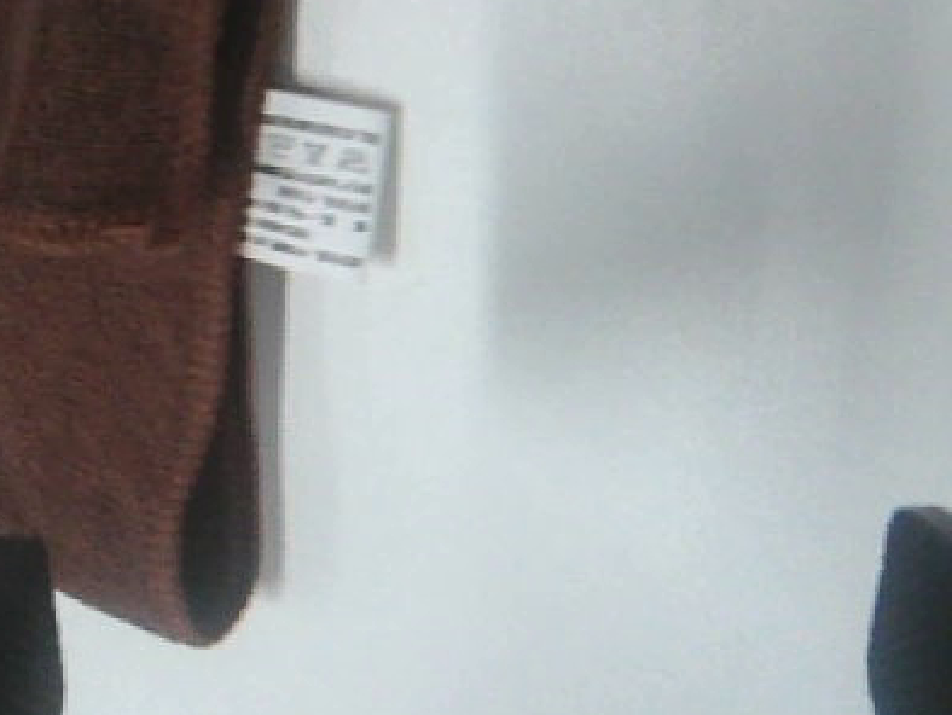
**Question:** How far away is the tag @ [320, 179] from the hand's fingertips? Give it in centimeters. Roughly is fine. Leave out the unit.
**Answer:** 8

